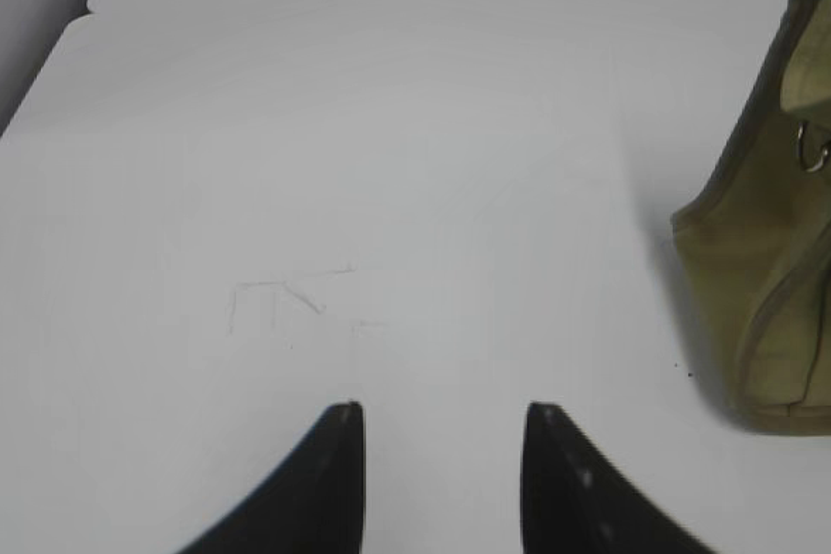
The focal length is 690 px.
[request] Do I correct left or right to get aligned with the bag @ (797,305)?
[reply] right
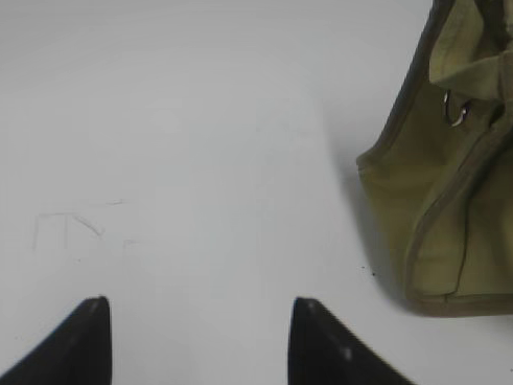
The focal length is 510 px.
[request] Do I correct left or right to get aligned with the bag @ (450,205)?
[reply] right
